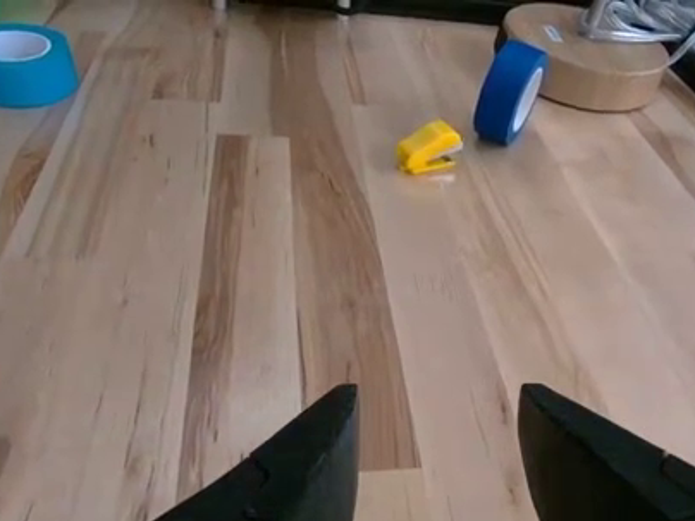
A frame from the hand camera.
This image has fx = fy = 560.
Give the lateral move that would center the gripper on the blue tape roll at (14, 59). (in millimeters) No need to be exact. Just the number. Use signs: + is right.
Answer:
-232
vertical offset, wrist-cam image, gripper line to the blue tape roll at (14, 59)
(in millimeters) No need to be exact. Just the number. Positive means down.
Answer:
-79
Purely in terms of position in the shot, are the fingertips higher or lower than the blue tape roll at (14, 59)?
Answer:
lower
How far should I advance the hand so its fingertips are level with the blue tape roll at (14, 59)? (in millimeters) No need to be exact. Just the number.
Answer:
254
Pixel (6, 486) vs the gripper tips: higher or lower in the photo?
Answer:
lower
